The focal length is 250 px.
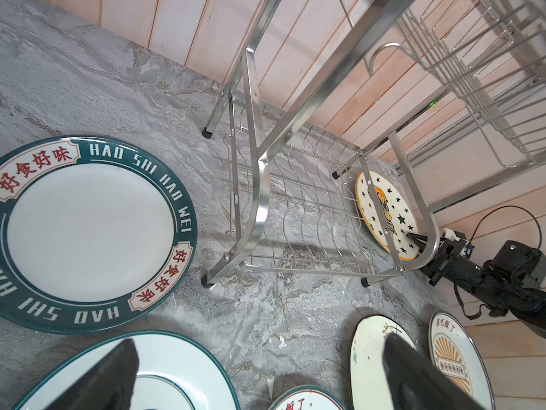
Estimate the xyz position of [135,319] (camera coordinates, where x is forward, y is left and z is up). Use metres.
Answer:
(0.225, 0.129, -0.100)

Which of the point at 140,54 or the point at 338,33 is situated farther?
the point at 338,33

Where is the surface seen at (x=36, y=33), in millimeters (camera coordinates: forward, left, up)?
(312, 313, 212)

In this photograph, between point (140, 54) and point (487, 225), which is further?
point (487, 225)

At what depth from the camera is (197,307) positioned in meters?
0.282

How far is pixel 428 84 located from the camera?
58.5cm

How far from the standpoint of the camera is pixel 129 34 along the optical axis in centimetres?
39.2

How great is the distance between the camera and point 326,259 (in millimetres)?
437

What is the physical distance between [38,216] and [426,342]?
0.642 m

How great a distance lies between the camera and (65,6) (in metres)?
0.348

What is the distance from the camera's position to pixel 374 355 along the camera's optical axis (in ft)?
1.316

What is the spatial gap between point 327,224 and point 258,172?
0.978ft

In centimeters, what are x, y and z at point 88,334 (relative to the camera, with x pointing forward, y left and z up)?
(21.9, 17.1, -11.2)

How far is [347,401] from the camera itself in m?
0.345

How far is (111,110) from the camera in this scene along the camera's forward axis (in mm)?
326

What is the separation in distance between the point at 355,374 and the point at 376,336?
0.079 meters

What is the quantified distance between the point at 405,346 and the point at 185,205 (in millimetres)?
271

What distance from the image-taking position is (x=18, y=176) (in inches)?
8.86

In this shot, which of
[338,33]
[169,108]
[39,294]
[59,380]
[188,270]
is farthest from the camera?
[338,33]

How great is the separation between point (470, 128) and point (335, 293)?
0.589 m

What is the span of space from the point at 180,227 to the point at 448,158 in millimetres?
762

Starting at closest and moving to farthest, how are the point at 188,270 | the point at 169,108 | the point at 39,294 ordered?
the point at 39,294
the point at 188,270
the point at 169,108

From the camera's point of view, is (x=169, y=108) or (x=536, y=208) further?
(x=536, y=208)
